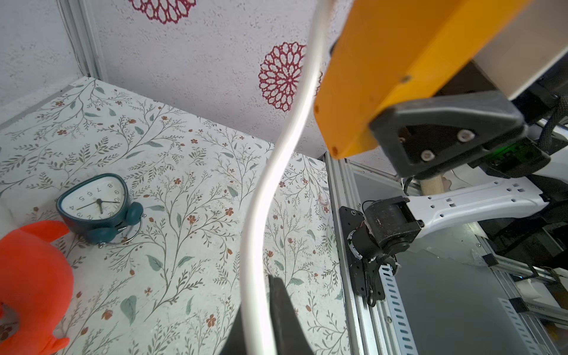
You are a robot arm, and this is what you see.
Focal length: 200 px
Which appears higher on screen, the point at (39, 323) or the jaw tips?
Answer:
the jaw tips
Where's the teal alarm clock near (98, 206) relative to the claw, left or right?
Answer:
left
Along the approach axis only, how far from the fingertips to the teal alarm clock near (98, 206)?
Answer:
179 millimetres
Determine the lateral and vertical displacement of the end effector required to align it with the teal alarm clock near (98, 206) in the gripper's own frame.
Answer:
251 millimetres left, 82 millimetres down
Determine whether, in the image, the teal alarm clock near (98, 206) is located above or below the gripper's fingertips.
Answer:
above
